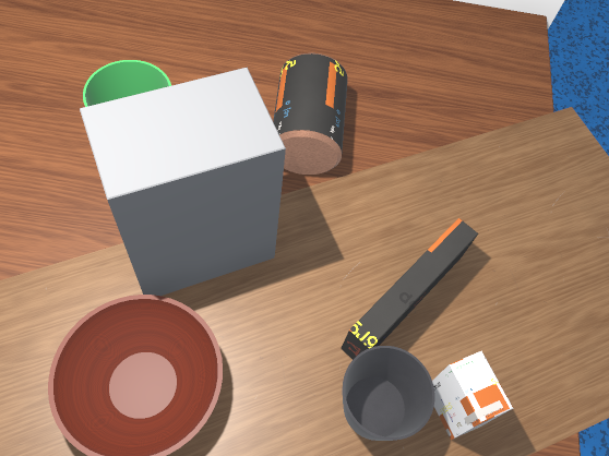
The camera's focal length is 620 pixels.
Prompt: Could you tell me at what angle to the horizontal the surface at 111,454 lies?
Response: 52°.

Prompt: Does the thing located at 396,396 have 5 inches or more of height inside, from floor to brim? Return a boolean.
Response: False

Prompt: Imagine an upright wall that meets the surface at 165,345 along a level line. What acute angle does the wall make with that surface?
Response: 54°.

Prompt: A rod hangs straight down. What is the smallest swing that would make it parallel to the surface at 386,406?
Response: 90°.

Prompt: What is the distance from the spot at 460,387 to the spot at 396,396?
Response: 3 inches.

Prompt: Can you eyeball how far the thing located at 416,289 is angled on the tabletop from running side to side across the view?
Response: 46°.

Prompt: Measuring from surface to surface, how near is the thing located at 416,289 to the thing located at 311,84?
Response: 5 inches.

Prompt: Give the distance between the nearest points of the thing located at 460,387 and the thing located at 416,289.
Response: 2 inches.

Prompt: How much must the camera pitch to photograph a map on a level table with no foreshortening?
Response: 29°.

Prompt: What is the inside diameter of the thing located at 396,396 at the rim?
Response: 3 inches.

